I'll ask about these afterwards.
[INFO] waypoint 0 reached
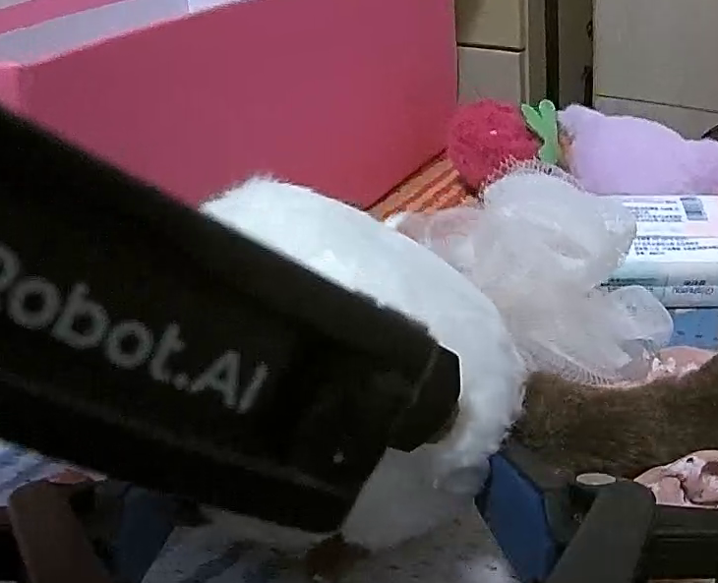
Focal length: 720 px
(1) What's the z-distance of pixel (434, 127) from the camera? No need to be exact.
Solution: 15 in.
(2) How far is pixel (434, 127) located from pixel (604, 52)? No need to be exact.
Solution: 29 in.
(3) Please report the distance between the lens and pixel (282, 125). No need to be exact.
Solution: 10 in.
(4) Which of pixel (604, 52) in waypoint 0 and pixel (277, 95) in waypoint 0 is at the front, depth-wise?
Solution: Pixel (277, 95) in waypoint 0.
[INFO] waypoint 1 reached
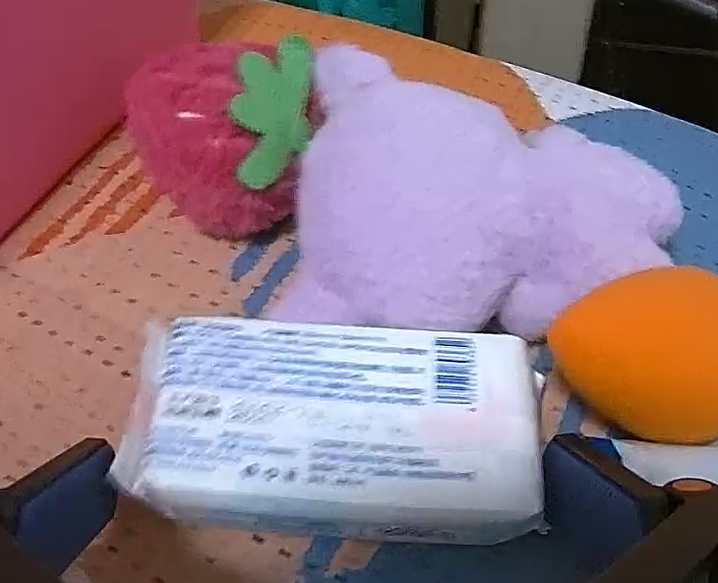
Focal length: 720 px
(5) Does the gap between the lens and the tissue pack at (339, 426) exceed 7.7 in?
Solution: Nope.
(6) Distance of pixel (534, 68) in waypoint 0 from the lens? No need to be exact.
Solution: 48 in.
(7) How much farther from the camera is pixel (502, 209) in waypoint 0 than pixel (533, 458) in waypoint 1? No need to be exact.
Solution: 3 in.
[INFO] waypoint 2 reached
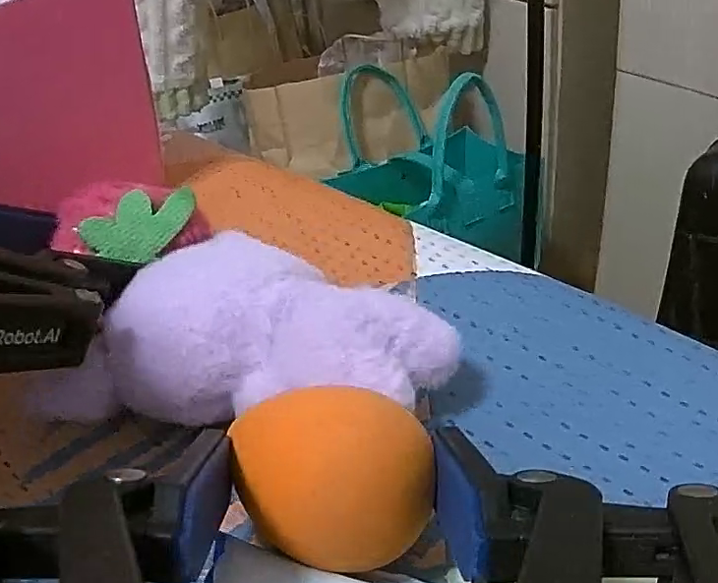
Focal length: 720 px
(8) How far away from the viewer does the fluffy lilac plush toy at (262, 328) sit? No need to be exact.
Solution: 8 in.
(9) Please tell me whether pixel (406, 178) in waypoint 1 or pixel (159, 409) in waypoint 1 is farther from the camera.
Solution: Pixel (406, 178) in waypoint 1.
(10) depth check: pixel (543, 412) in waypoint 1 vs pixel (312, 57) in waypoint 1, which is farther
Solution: Pixel (312, 57) in waypoint 1.
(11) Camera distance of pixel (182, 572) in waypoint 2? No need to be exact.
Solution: 4 in.
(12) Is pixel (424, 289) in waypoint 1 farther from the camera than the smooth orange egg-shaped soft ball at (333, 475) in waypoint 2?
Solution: Yep.
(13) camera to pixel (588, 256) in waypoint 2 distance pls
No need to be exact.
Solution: 45 in.
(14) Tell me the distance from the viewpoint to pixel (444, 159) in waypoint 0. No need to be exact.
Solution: 15 in.
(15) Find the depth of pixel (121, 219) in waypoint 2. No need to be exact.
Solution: 9 in.
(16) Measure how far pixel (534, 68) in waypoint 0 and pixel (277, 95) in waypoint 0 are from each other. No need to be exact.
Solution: 42 in.
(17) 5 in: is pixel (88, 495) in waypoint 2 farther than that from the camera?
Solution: Nope.
